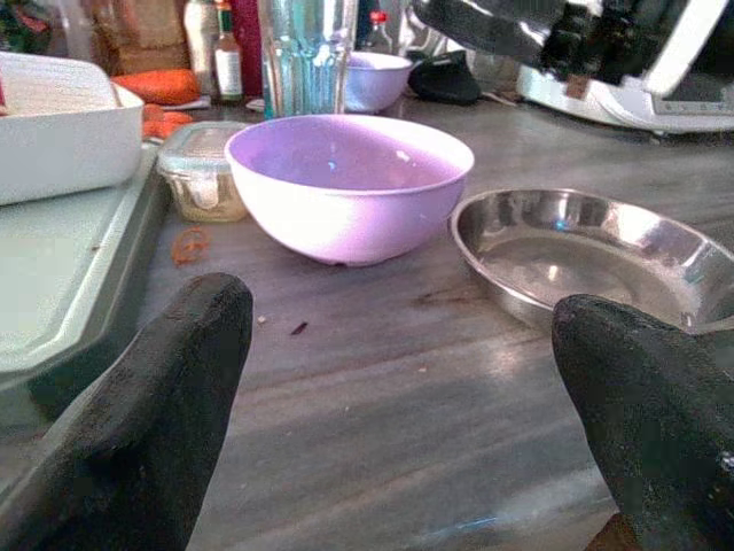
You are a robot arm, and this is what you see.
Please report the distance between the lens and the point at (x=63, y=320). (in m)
0.182 metres.
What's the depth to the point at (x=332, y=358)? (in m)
0.203 metres, roughly.
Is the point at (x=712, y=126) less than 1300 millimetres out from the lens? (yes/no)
Yes
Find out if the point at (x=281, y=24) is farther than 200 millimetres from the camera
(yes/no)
Yes
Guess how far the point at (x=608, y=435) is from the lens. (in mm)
The camera is 80 millimetres from the point at (x=608, y=435).
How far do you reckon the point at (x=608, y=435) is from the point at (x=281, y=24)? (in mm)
Around 361 millimetres, point to point.
